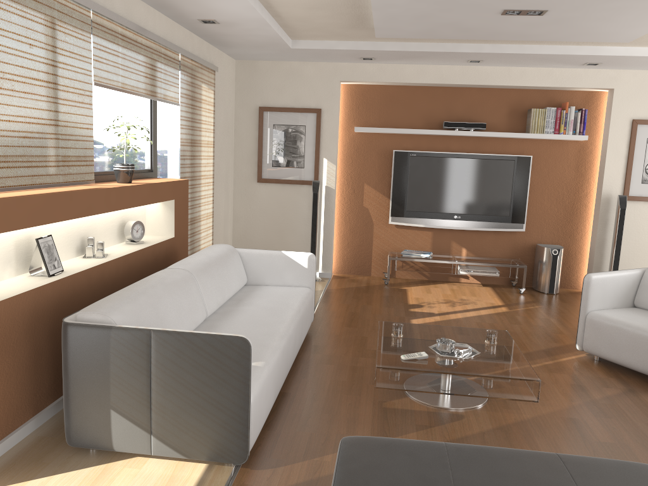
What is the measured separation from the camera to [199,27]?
16.0 ft

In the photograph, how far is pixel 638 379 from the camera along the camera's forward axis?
155 inches

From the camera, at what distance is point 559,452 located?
290 centimetres

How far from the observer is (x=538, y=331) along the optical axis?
196 inches

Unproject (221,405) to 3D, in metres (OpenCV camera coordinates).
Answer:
(-0.46, 0.73, 2.52)

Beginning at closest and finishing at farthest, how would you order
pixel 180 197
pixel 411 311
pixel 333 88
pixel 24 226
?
pixel 24 226 < pixel 180 197 < pixel 411 311 < pixel 333 88

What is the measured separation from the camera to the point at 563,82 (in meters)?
6.15

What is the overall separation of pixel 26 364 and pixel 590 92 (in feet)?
20.3

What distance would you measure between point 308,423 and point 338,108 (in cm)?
424

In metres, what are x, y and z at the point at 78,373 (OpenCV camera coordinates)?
(-1.13, 0.60, 2.58)

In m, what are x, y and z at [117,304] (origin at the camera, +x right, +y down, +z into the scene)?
(-1.01, 0.30, 2.73)

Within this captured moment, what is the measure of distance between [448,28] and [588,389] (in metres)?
2.91

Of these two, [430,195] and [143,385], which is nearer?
[143,385]

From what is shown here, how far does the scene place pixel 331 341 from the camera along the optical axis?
4.47m

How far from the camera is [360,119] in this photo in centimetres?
671

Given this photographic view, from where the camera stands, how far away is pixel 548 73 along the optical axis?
20.2 ft

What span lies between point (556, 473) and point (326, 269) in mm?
4817

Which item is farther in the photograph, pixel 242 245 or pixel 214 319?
pixel 242 245

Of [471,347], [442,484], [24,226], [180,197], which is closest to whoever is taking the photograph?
[442,484]

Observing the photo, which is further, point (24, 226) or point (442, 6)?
point (442, 6)

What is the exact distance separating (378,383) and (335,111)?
13.2 feet

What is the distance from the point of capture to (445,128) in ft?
21.2

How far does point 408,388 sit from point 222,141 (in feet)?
13.0
